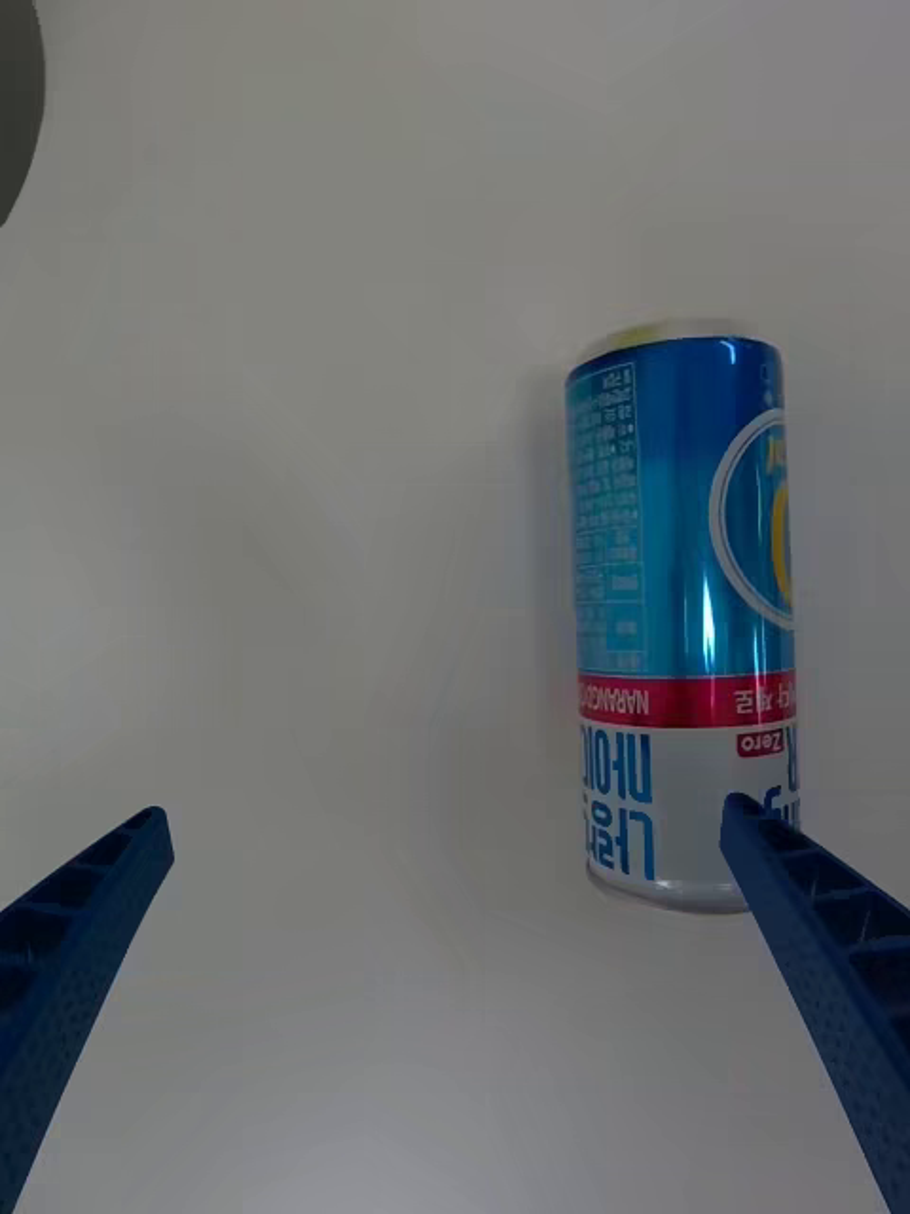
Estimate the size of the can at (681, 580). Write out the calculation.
Real span ≈ 12.8 cm
Endpoints: (671, 339), (696, 911)
Span in pixels = sqrt((696 - 671)^2 + (911 - 339)^2) = 573 px
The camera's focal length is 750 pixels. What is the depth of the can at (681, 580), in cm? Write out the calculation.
Distance = focal length * real span / span in pixels = 750 * 12.8 / 573 = 16.8 cm
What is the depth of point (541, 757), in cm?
21.2
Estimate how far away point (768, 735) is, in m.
0.166
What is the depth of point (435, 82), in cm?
22.4
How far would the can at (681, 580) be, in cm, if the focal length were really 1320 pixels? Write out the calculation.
Distance = focal length * real span / span in pixels = 1320 * 12.8 / 573 = 29.5 cm
